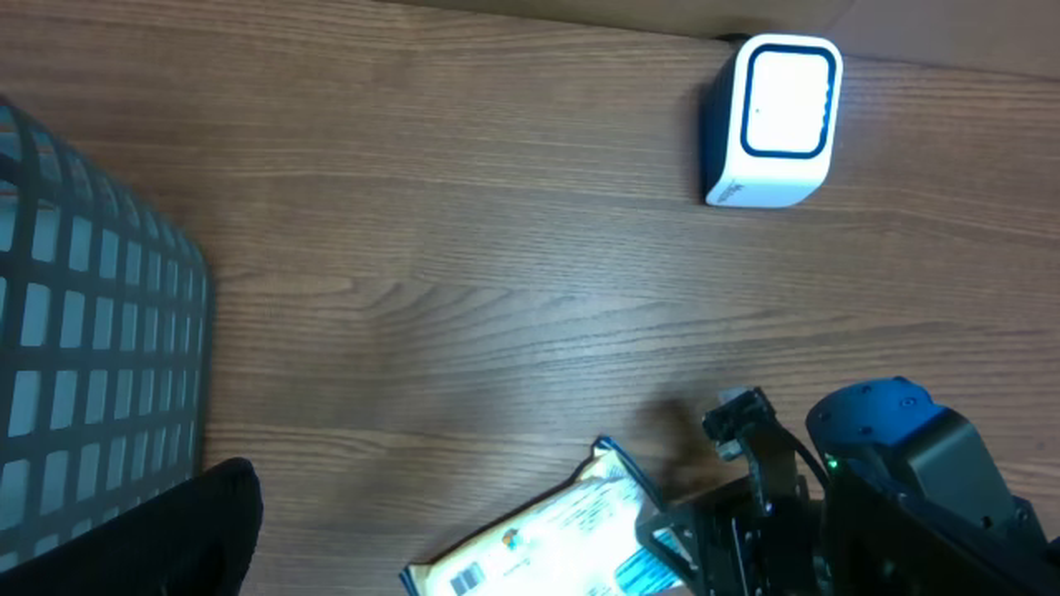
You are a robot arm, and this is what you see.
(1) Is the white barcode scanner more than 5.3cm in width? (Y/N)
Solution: Y
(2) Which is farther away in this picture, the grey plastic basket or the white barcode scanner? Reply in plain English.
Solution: Of the grey plastic basket and the white barcode scanner, the more remote from the camera is the white barcode scanner.
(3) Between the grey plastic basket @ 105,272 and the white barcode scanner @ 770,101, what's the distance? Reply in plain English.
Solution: The distance of the grey plastic basket @ 105,272 from the white barcode scanner @ 770,101 is about 45.0cm.
